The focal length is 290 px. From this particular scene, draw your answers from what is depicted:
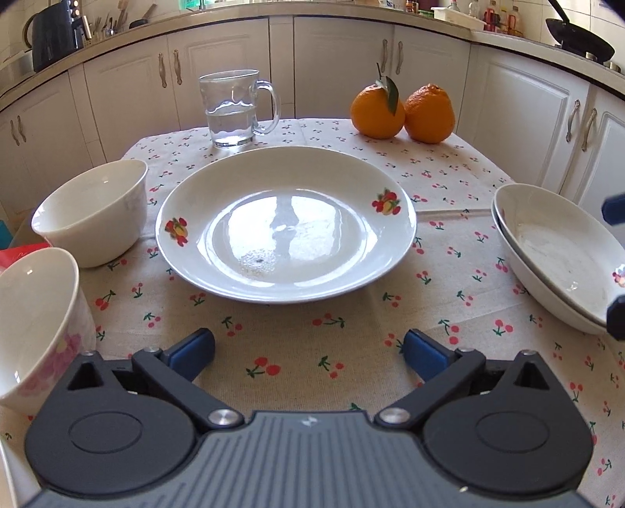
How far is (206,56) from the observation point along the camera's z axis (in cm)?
79.3

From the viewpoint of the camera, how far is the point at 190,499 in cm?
3.3

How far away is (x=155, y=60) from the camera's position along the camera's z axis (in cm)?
74.8

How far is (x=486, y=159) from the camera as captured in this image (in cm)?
36.0

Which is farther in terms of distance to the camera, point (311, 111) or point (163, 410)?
point (311, 111)

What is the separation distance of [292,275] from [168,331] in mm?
85

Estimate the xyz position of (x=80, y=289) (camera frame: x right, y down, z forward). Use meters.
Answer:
(-0.116, 0.013, 0.113)

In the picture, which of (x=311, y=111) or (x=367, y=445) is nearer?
(x=367, y=445)

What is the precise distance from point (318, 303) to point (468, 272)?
0.114 meters

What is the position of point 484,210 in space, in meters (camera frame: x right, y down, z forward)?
(0.178, -0.054, 0.255)

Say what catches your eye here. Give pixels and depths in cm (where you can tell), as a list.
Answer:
- plain bowl (92, 211)
- single white plate (285, 223): 22.6 cm

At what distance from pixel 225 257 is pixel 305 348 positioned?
0.088 m

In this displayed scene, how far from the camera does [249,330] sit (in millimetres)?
157

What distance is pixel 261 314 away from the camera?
0.165 m

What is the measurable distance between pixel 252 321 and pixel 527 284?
18.3cm

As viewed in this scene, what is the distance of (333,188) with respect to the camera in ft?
0.815

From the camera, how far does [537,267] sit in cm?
14.0

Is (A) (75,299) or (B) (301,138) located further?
(B) (301,138)
